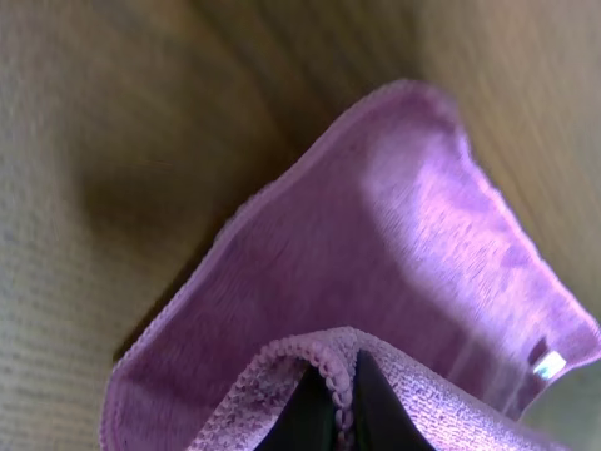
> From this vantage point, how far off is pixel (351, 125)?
~15.0 cm
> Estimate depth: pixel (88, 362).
~12.7 cm
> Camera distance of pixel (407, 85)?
~16.0 cm
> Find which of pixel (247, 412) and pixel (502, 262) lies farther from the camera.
Pixel (502, 262)
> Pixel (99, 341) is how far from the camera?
~12.7 cm
